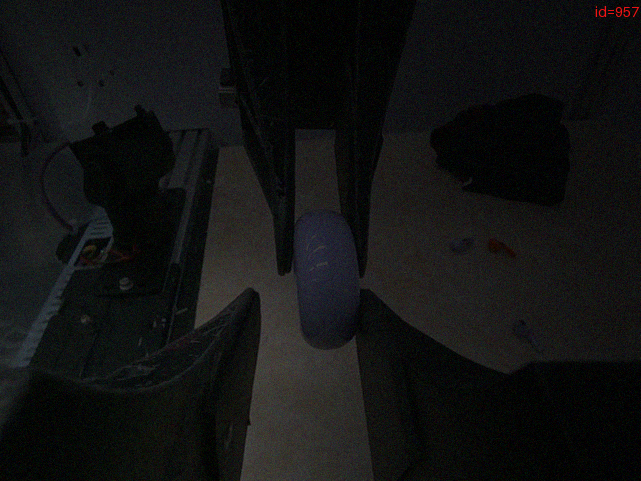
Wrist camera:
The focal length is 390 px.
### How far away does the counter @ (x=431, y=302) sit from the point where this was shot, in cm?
39.7 cm

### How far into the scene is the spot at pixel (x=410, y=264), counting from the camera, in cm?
44.0 cm

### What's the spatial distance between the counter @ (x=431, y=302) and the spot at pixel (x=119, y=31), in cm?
61.3 cm

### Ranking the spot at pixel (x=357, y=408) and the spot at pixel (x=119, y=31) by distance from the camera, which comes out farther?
the spot at pixel (x=119, y=31)

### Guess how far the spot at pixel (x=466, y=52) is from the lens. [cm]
68.4 cm

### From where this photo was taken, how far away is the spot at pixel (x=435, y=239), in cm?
47.1 cm

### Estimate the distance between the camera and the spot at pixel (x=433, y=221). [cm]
49.7 cm

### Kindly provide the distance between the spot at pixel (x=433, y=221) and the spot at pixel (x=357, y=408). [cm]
26.8 cm

